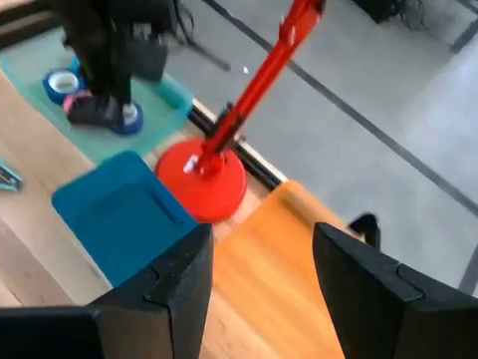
> Should a rope on the blue roll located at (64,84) be pulled rightwards to centre it in the frame?
Yes
> To centre the blue roll in view, should the wrist camera pan right or left?
Left
